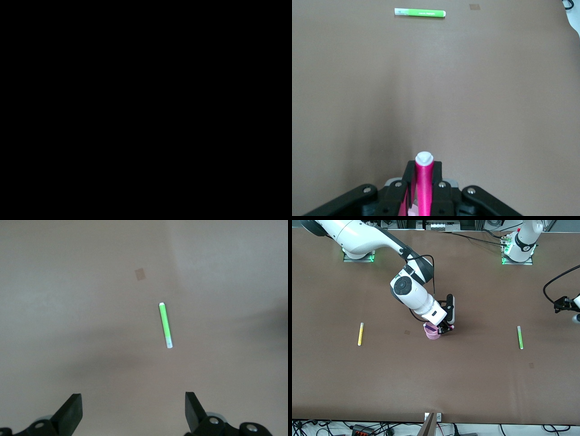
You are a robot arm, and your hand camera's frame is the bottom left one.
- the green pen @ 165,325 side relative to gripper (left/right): right
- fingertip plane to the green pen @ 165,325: 34.0 centimetres
